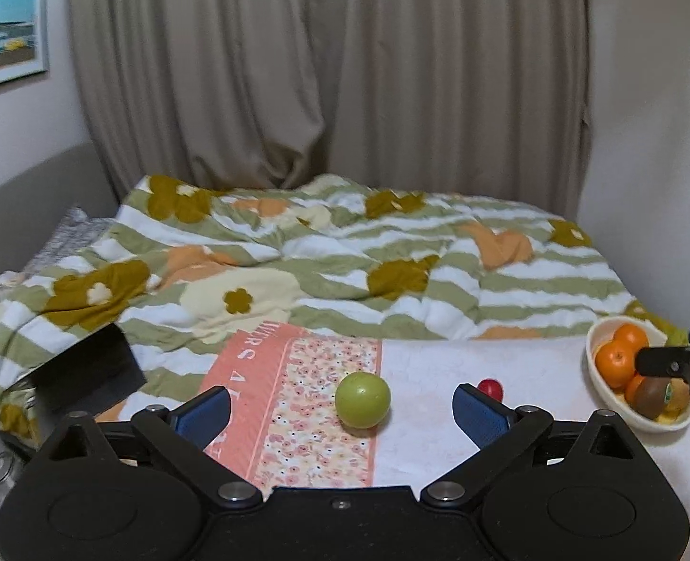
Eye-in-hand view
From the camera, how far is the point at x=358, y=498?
5.9 centimeters
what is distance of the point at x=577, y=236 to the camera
104.1 centimeters
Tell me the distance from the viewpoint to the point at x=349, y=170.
145.1 centimeters
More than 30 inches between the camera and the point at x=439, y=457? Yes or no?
No
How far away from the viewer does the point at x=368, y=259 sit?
92.2 centimeters
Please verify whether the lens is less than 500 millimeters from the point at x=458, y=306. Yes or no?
No
